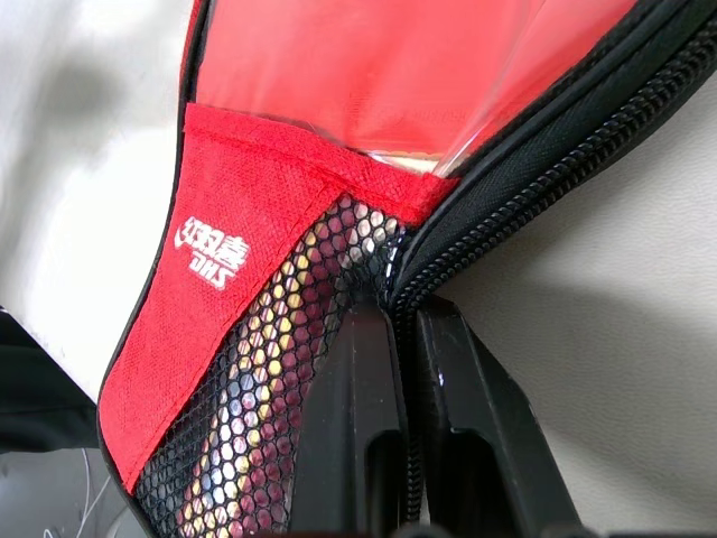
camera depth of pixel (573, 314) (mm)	91
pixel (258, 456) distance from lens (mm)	101
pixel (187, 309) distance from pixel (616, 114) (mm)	116
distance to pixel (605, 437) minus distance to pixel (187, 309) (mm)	-45
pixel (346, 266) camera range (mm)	95
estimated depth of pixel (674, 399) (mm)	81
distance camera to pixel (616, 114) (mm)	67
